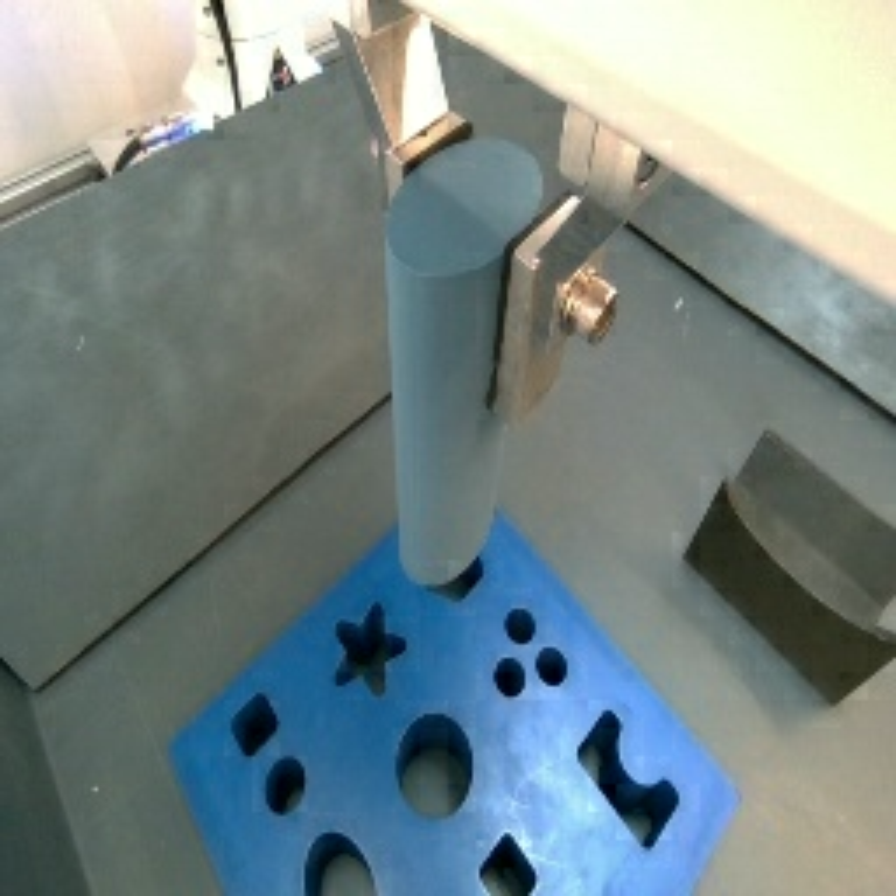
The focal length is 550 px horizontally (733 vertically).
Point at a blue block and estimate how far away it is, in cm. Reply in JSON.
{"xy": [575, 775], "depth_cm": 30.3}
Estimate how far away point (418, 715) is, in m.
0.318
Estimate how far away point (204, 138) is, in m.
0.407
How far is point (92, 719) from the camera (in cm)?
36.5
